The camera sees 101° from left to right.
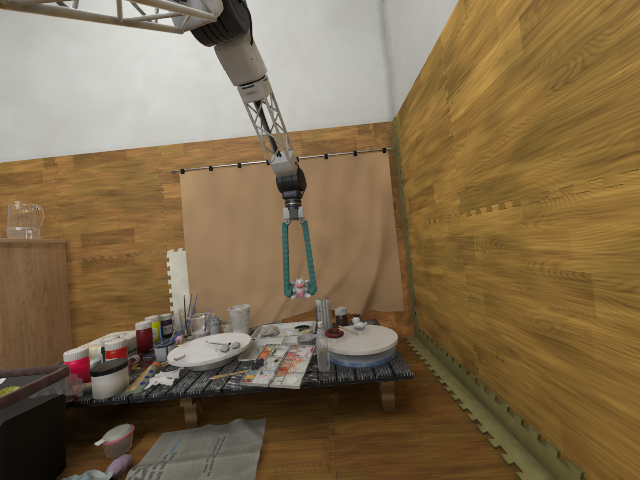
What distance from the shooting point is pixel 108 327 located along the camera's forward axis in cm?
147.4

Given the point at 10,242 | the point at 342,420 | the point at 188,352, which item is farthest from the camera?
the point at 10,242

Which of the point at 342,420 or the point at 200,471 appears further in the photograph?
the point at 342,420

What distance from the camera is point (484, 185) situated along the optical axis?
27.88 inches

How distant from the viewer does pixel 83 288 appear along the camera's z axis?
1482 mm

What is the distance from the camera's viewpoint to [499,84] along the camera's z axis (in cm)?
61.5

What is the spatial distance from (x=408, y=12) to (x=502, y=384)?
4.728ft

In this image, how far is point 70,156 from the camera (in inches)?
59.07

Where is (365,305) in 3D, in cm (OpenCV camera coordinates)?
(23.9, 34.5, 138.2)

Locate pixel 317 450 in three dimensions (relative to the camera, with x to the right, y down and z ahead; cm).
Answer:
(-0.7, 56.4, 70.4)

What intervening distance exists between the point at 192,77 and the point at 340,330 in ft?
5.22

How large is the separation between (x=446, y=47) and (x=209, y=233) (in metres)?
1.31

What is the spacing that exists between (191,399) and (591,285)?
104.0 centimetres

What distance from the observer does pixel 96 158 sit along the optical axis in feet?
4.91

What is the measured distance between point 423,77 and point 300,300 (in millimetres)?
1151

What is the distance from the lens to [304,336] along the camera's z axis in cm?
104.7

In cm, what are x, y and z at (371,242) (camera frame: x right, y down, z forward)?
(27.5, 1.3, 140.1)

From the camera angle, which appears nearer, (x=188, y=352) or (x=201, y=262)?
(x=188, y=352)

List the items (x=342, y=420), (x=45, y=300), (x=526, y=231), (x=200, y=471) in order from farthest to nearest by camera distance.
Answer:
(x=45, y=300), (x=342, y=420), (x=200, y=471), (x=526, y=231)

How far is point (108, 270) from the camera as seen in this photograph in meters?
1.48

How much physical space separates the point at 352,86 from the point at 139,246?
4.928 ft

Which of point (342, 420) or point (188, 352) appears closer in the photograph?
point (342, 420)

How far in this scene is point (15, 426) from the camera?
612 mm
